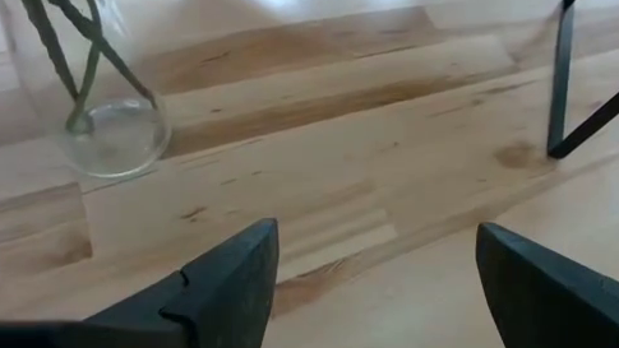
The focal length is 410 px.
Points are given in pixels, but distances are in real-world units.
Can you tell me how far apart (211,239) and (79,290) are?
2.47 inches

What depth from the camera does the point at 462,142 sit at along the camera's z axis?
0.907ft

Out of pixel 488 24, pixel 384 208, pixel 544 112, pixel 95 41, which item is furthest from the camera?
pixel 488 24

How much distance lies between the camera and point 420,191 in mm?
253

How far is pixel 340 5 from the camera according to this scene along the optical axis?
32.5 cm

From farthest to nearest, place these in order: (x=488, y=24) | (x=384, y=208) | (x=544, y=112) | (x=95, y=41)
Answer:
(x=488, y=24) → (x=544, y=112) → (x=384, y=208) → (x=95, y=41)

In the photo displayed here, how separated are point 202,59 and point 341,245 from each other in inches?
6.05

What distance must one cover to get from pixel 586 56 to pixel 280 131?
0.285m

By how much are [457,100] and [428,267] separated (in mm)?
132

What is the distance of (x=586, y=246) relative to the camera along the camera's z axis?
250 mm

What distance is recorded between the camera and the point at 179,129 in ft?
0.824

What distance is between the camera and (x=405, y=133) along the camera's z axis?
0.897ft

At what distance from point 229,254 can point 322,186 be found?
0.536 ft

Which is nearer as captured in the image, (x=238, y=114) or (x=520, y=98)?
(x=238, y=114)

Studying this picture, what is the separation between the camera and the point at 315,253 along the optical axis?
22.6cm

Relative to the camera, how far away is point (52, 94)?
25.2cm

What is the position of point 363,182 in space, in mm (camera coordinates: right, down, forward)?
(33, 5, 250)

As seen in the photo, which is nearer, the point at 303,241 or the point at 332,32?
the point at 303,241

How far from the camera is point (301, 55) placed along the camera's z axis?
293 mm

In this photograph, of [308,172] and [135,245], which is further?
[308,172]

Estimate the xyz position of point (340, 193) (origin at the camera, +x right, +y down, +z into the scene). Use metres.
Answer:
(0.019, 0.011, 0.245)

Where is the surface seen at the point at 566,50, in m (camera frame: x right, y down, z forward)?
(0.223, -0.108, 0.338)
